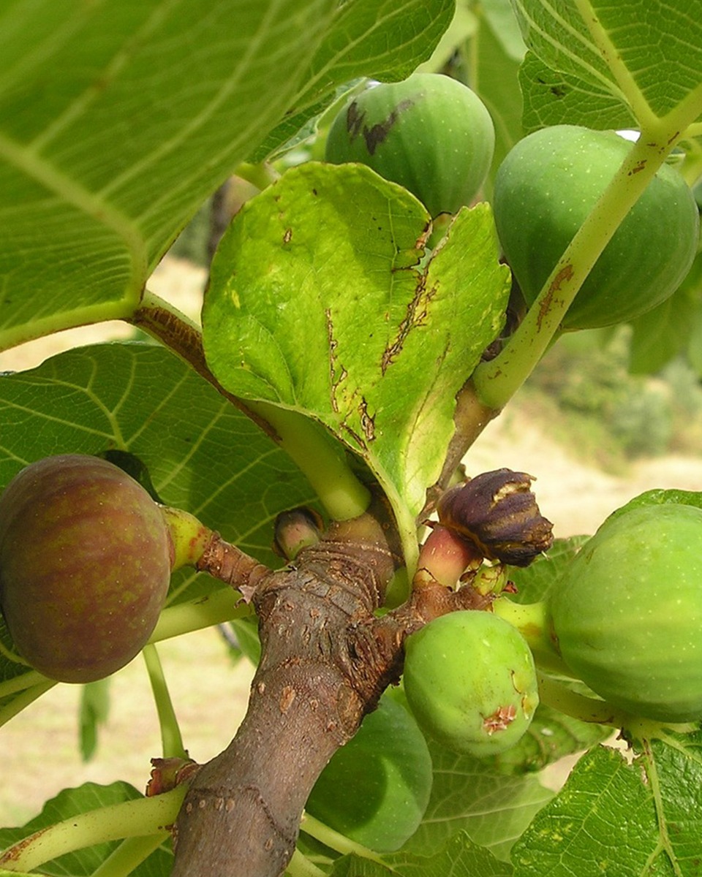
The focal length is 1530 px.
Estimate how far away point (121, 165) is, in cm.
24.2
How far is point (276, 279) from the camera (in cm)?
29.4
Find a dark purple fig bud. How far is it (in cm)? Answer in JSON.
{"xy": [497, 517], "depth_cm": 31.2}
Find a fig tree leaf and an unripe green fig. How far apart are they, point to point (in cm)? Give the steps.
Fig tree leaf: at (355, 315), depth ≈ 30.8 cm
Unripe green fig: at (420, 137), depth ≈ 38.5 cm
Difference in the image plane ≈ 5.3 cm
Depth difference = 38.5 - 30.8 = 7.7 cm
Distance = sqrt(difference in the image plane^2 + depth difference^2) = sqrt(5.3^2 + 7.7^2) = 9.3 cm
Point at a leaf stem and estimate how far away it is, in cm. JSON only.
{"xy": [570, 275], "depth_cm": 32.2}
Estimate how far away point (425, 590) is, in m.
0.310
